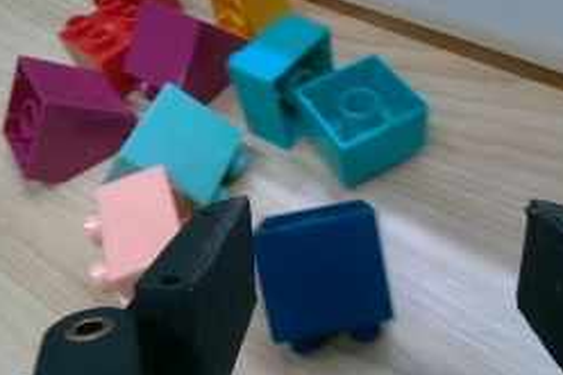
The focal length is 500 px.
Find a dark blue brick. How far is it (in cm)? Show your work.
Pixel: (321, 271)
Edge pixels: (310, 210), (334, 335)
Apparent size = √((334 − 310)² + (335 − 210)²) = 127 px
Actual size ≈ 3.2 cm
Distance = focal length × actual size / apparent size = 500 × 3.2 / 127 = 12.6 cm
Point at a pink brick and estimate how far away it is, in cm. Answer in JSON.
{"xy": [137, 219], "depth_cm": 12.4}
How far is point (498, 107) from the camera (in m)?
0.180
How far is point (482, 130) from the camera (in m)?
0.174
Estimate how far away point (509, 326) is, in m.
0.134
